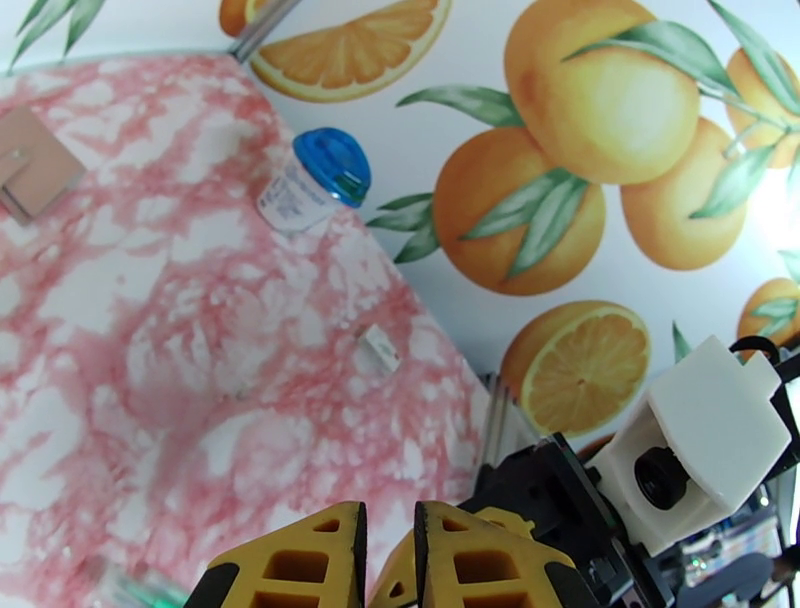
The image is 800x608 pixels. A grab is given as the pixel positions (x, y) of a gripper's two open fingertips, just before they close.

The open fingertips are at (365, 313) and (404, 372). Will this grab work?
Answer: No

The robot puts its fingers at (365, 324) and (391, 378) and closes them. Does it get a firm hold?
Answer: Yes

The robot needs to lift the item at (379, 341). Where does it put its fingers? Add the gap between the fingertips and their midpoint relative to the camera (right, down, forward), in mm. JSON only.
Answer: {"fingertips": [[357, 324], [396, 376]], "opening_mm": 77, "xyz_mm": [-16, 47, 491]}

